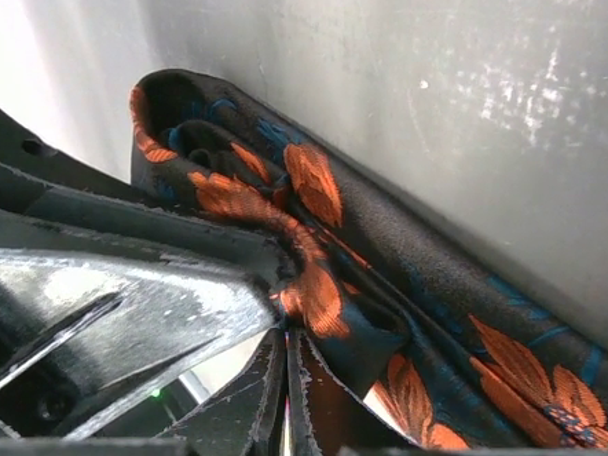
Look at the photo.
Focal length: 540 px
Compute the depth of the spot at (504, 137) in camera coordinates. Measure in mm.

about 85 mm

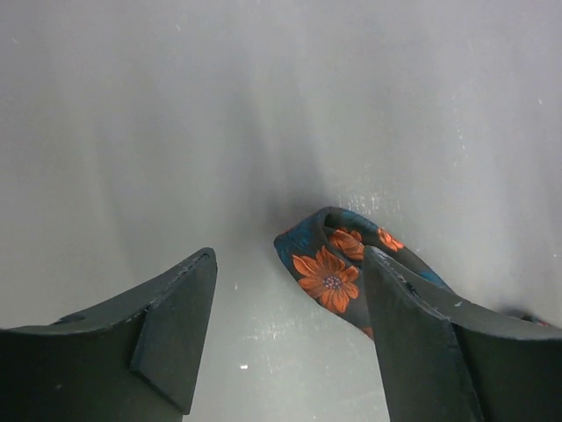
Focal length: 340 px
Compute the depth of the spot at (112, 224) in camera coordinates. Measure in mm.

about 190 mm

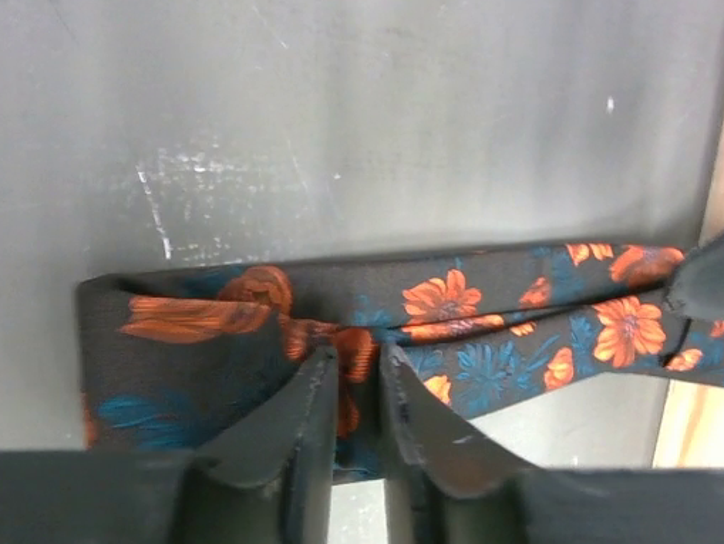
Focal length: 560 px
Compute the depth of the spot at (280, 285) in camera coordinates. Measure in mm.

about 150 mm

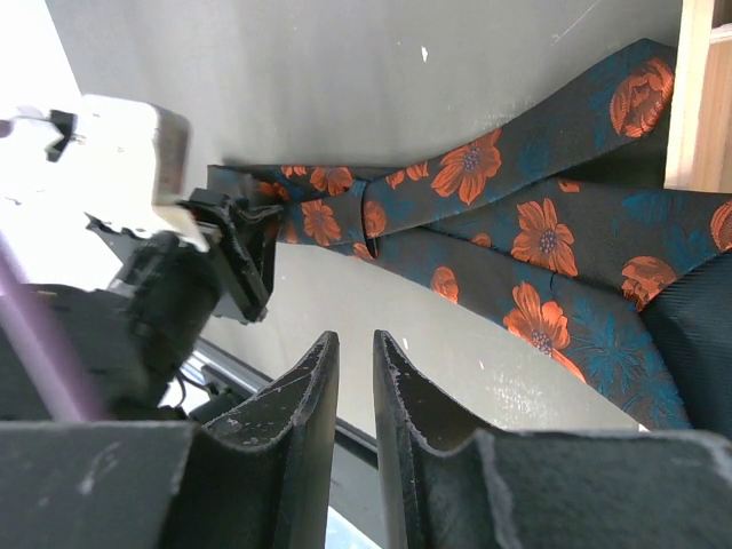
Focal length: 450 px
Compute the depth of the spot at (653, 375) in camera coordinates. Measure in mm.

about 137 mm

